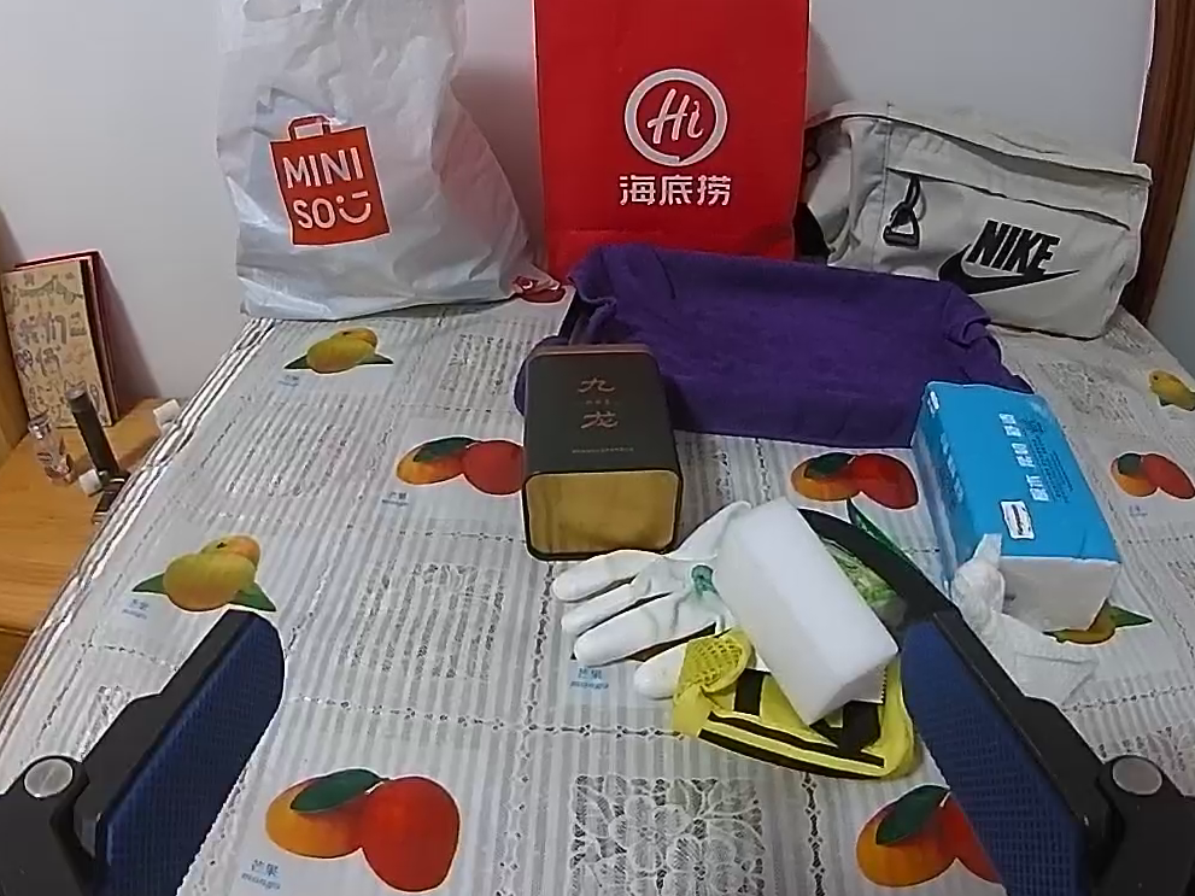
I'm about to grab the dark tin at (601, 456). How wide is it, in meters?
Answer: 0.077 meters
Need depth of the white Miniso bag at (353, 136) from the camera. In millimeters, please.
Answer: 497 millimeters
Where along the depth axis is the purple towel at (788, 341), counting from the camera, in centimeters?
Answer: 57.9 centimeters
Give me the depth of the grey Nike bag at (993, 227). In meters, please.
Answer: 0.575 meters
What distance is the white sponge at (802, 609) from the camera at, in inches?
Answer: 10.2 inches
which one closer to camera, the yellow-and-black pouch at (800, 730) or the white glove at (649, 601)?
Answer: The yellow-and-black pouch
